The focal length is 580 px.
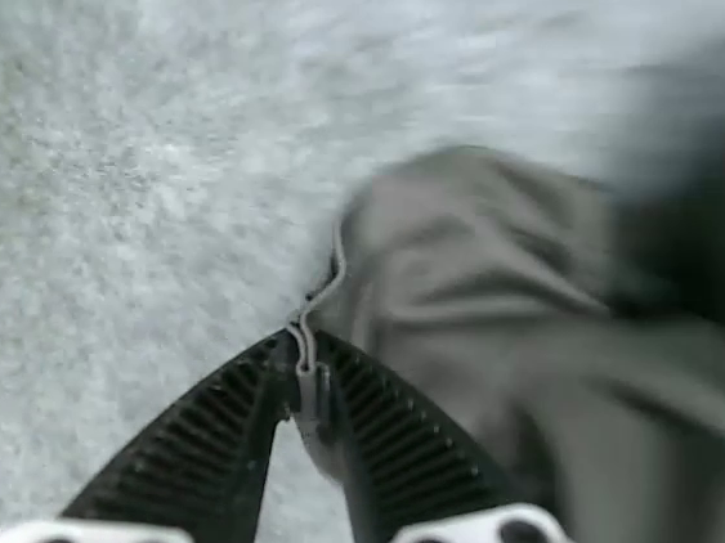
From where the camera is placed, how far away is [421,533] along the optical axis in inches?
3.00

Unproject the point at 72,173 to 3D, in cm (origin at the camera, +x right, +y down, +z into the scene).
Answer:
(-6.9, -2.4, 13.8)

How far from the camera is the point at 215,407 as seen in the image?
0.103 m

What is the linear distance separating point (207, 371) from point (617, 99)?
0.125 metres

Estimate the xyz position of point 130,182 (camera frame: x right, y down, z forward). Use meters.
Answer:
(-0.056, -0.022, 0.139)

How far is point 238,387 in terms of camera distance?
108 millimetres

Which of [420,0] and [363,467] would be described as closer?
[363,467]

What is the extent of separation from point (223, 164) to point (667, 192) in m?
0.102

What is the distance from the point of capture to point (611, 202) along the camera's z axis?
0.443ft

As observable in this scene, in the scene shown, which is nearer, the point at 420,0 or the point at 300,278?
the point at 420,0

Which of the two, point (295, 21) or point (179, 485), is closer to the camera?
point (179, 485)

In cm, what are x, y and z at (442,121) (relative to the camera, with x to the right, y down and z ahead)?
(1.8, -3.4, 13.2)

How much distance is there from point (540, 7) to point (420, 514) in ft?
0.326

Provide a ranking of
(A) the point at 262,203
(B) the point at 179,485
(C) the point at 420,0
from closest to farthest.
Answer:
(B) the point at 179,485 < (C) the point at 420,0 < (A) the point at 262,203

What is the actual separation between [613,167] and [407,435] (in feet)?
0.258

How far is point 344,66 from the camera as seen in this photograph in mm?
126

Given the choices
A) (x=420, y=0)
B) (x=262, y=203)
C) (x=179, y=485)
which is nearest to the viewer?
(x=179, y=485)

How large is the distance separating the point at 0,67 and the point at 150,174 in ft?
0.124

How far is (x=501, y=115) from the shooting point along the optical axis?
131mm

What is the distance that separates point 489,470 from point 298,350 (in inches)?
1.99

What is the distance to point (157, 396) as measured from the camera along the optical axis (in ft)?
0.562

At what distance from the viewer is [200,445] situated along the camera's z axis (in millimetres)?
94

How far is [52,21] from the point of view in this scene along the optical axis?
121 millimetres
